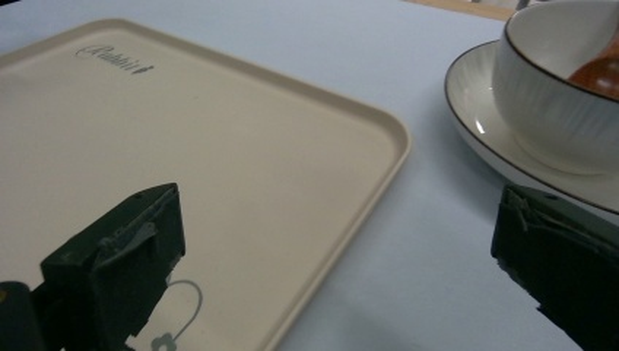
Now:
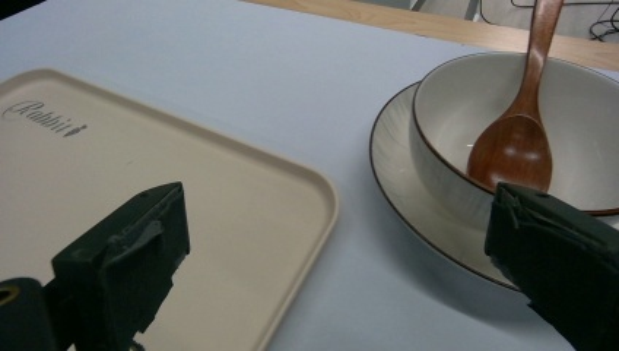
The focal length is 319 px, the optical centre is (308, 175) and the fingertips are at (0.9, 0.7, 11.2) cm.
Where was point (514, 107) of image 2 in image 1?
[609, 49]
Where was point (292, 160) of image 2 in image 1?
[362, 102]
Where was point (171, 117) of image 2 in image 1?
[235, 61]
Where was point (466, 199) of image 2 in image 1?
[568, 112]
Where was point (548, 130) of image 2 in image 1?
out of view
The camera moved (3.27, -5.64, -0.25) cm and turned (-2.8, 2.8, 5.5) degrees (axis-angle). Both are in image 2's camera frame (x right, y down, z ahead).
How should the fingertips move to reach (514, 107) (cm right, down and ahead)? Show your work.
Match in image 1: (609, 49)
Lens distortion: small
Without the rotation = (609, 49) rotated by (2.8, -2.8, -5.5) degrees = (573, 9)
Parallax in y = 9 - 107 = -98 px
Pixels from centre = 9 - 175 = -166 px
Depth = (focal length × move down - pixels from centre × move ahead) / parallax = (319 × (-5.64) - (-166) × (-0.25)) / (-98) = (-1799.16 - 41.5) / (-98) = -1840.66 / (-98) = 18.8 cm
Right of the camera ≈ 12.3 cm
Down from the camera ≈ -4.0 cm
From the fingertips = (right, down, depth) - fingertips = (12.3, -4.0, 18.8) - (0.9, 0.7, 11.2) = (11.4, -4.7, 7.6) cm
Would closing now pinch that exact spot? no
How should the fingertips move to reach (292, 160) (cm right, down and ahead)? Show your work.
Match in image 1: (362, 102)
Lens distortion: small
Without the rotation = (362, 102) rotated by (2.8, -2.8, -5.5) degrees = (339, 82)
Parallax in y = 82 - 160 = -78 px
Pixels from centre = 82 - 175 = -93 px
Depth = (focal length × move down - pixels from centre × move ahead) / parallax = (319 × (-5.64) - (-93) × (-0.25)) / (-78) = (-1799.16 - 23.25) / (-78) = -1822.41 / (-78) = 23.4 cm
Right of the camera = (x - centre x) × depth / focal length = (292 - 308) × 23.4 / 319 = -1.2 cm
Down from the camera = (y - centre y) × depth / focal length = (160 - 175) × 23.4 / 319 = -1.1 cm
From the fingertips = (right, down, depth) - fingertips = (-1.2, -1.1, 23.4) - (0.9, 0.7, 11.2) = (-2.1, -1.8, 12.2) cm
Would closing now pinch that exact spot? no
